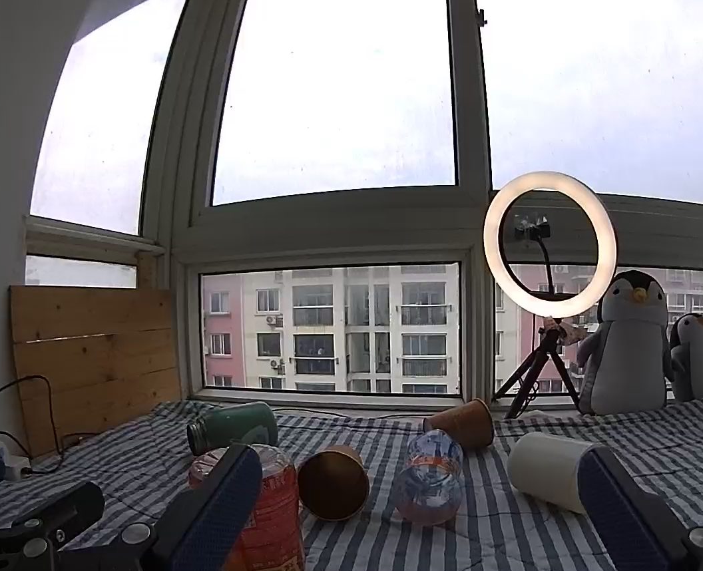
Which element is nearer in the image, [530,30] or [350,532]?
[350,532]

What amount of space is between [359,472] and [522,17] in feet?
3.532

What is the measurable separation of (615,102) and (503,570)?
1.001m

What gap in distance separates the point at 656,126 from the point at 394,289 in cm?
77.2

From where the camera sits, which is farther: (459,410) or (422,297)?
(422,297)

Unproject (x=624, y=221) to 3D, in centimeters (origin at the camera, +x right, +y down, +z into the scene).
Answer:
(55.8, -15.1, 71.4)

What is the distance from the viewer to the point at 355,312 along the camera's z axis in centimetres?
92.5

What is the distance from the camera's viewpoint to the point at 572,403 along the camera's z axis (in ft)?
2.403

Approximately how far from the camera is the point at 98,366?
68.7 centimetres

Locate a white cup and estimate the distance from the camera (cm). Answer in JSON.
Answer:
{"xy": [546, 471], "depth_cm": 34.6}

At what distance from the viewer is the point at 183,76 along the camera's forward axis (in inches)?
38.26

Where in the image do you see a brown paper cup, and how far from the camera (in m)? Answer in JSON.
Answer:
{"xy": [335, 481], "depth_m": 0.369}

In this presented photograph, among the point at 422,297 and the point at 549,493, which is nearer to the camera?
the point at 549,493

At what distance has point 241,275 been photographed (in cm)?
99.5

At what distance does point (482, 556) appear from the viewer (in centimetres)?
27.5

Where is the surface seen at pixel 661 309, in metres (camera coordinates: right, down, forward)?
(0.594, 0.032, 0.631)

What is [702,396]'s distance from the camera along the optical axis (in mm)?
573

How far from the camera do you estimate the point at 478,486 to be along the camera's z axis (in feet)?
1.373

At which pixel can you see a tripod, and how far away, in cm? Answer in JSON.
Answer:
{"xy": [549, 342], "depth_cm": 68.1}

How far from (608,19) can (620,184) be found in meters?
0.505
